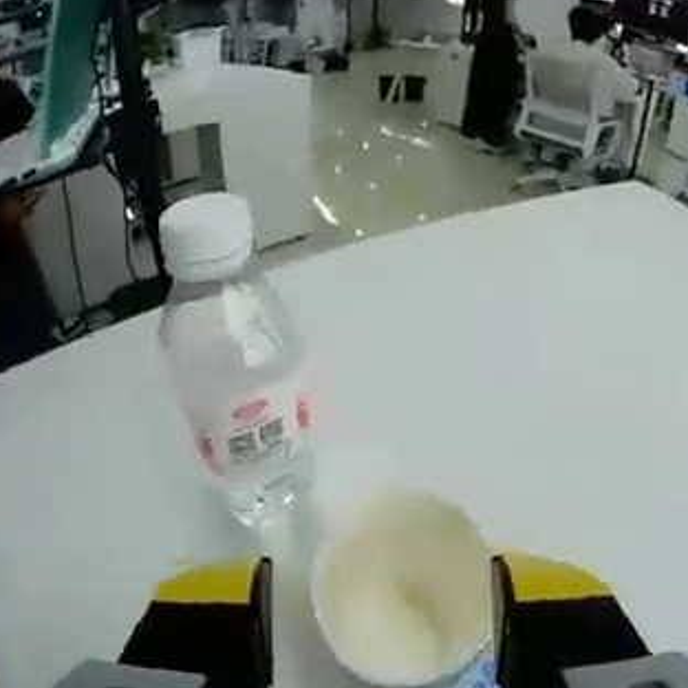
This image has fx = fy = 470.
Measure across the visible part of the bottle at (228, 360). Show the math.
True span ≈ 5.1 cm
Opposite edges: (175, 379), (299, 337)
Span in the image = sqrt((299 - 175)^2 + (379 - 337)^2) = 131 px
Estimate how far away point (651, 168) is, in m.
2.96
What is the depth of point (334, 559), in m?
0.15
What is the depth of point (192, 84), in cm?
158.4
